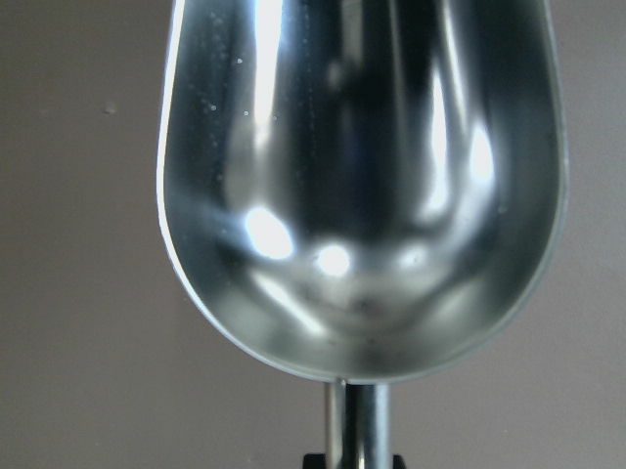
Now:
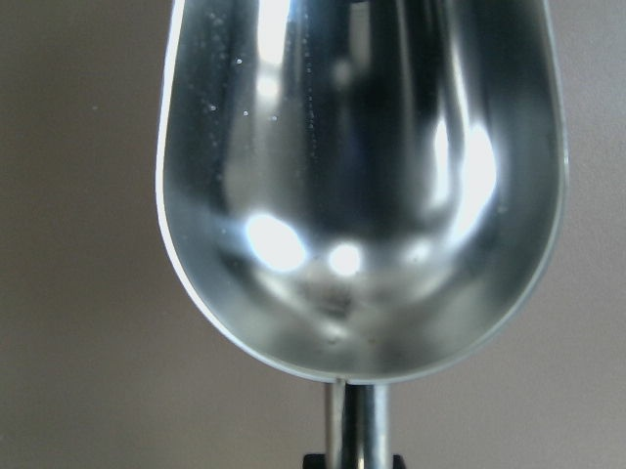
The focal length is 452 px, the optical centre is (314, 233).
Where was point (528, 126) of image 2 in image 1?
moved
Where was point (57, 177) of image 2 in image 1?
hidden
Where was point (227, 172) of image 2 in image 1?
moved
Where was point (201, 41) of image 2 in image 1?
moved
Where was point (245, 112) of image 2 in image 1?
moved
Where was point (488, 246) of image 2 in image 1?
moved
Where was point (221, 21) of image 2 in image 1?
moved
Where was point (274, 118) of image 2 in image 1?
moved
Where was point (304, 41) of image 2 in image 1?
moved
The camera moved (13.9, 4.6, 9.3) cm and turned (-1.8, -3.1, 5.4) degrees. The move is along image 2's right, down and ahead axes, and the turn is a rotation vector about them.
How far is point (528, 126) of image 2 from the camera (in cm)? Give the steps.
Same point in image 1: it moved, so can't triangulate
Estimated depth ~ 14.4 cm
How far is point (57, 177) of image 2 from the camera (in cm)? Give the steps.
Same point in image 1: hidden, so can't triangulate
Estimated depth ~ 18.4 cm
